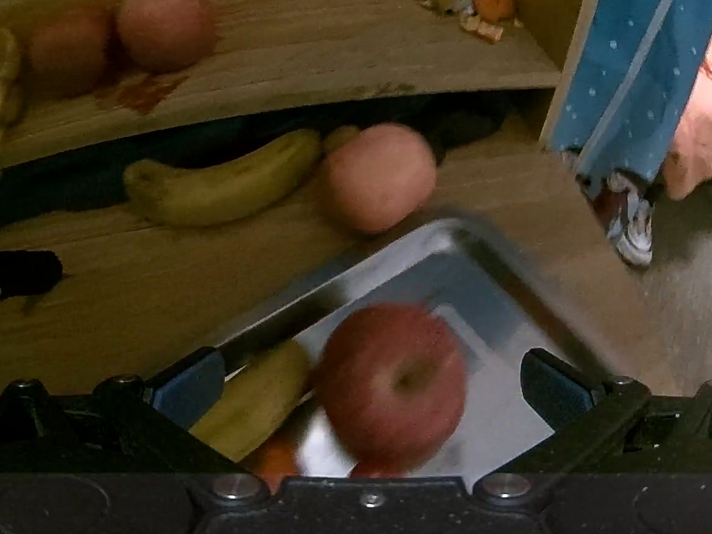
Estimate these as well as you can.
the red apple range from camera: 7in
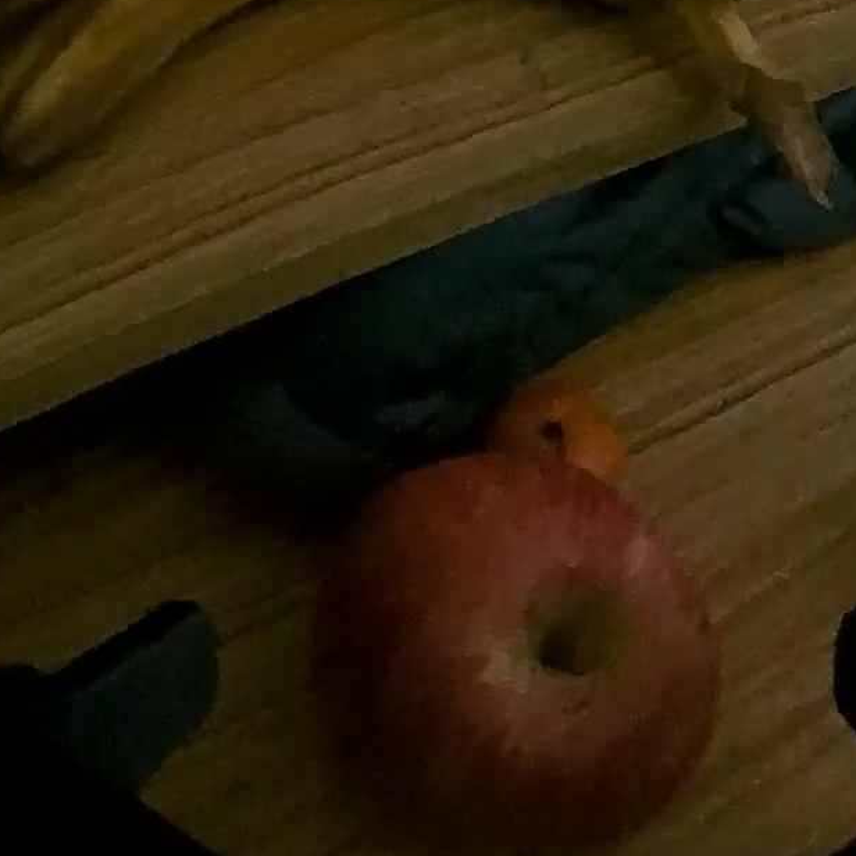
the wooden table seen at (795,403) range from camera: 9in
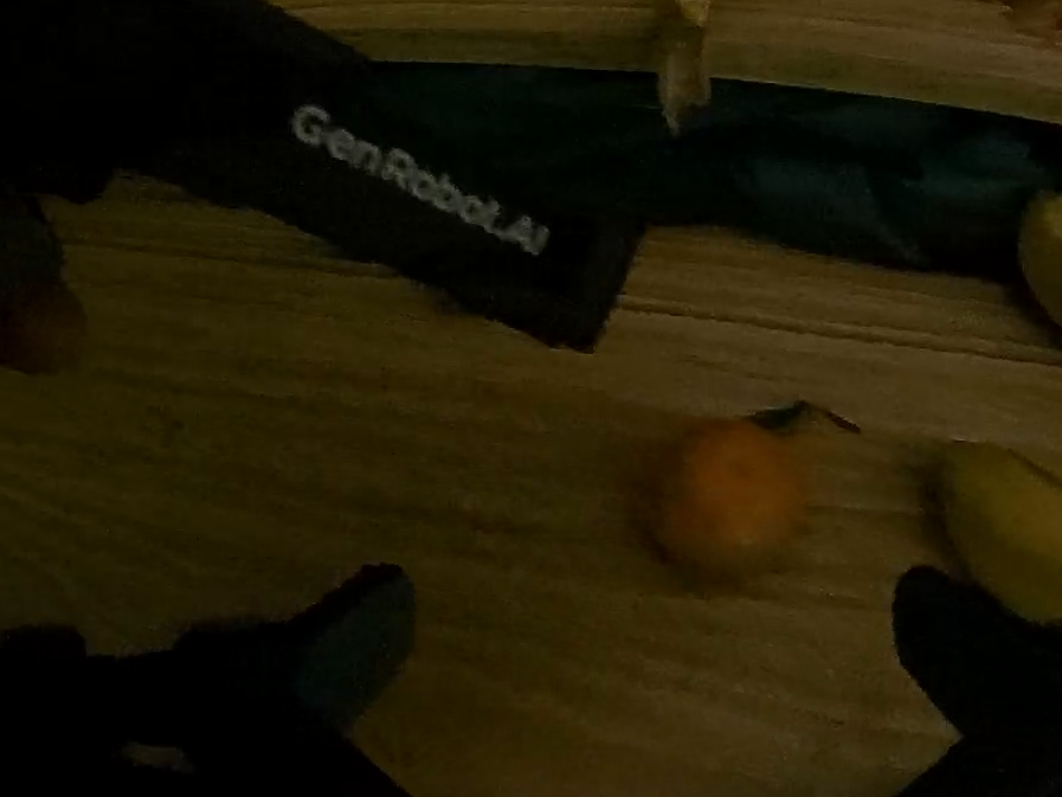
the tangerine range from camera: 7in
